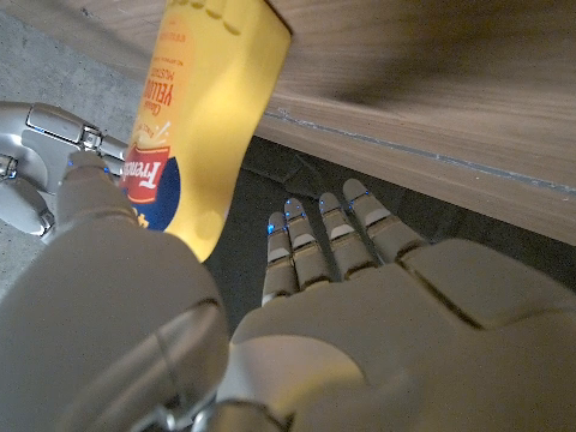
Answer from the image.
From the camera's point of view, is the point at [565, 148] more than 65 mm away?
yes

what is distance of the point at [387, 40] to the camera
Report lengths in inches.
About 4.8 in.

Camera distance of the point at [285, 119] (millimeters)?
Maybe 380 mm.

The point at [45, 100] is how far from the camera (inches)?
Somewhere near 25.3 in.

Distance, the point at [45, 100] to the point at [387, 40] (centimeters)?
roughly 84.8 cm

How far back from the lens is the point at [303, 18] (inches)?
Roughly 5.2 in from the viewpoint.

